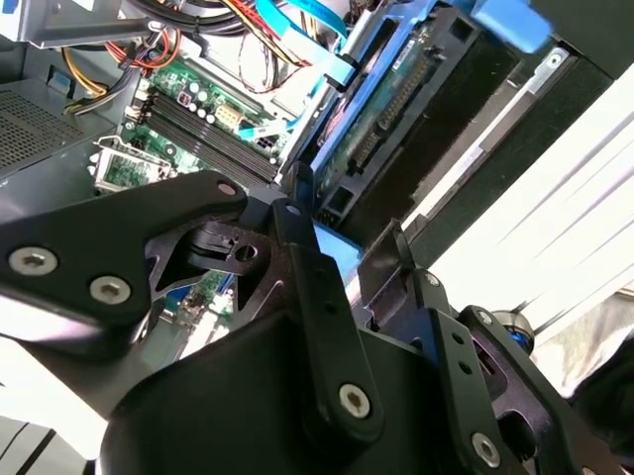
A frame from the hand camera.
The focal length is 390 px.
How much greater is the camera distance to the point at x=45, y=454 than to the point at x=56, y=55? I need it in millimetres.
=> 838
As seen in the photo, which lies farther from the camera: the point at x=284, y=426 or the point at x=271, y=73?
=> point at x=271, y=73
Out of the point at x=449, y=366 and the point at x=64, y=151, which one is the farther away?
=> point at x=64, y=151
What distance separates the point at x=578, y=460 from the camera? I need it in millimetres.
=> 81
